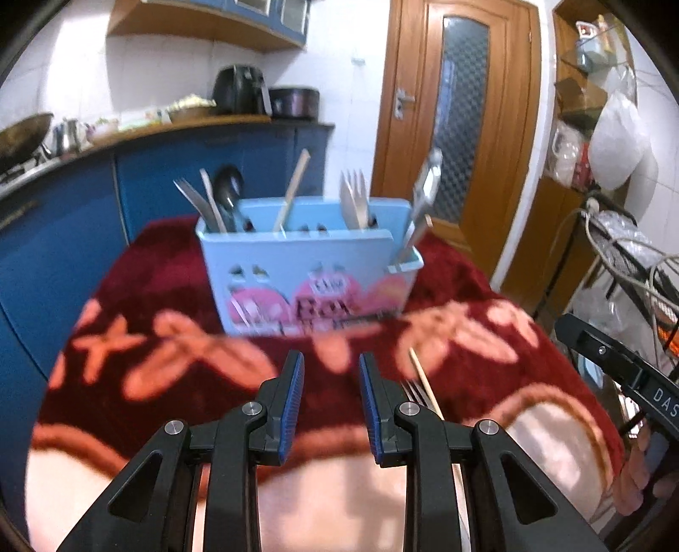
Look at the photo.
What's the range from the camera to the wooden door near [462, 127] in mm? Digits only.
1074
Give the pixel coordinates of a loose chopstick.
[424, 381]
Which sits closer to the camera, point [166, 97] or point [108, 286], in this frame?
point [108, 286]
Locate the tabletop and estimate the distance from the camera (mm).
[488, 297], 319 millimeters
